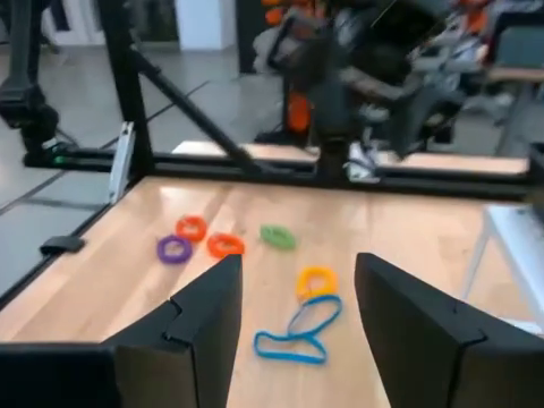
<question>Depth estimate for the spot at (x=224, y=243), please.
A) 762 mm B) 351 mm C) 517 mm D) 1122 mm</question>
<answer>C)</answer>
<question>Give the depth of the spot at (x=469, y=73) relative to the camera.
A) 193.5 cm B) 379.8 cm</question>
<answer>A)</answer>
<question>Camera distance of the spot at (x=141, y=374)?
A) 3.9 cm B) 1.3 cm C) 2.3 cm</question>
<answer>A)</answer>
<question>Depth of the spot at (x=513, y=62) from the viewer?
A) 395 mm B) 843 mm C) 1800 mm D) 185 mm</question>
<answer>C)</answer>
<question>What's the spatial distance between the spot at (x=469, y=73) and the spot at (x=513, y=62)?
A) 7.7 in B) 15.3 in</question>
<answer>A)</answer>
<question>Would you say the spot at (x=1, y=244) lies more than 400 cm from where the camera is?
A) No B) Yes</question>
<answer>A)</answer>
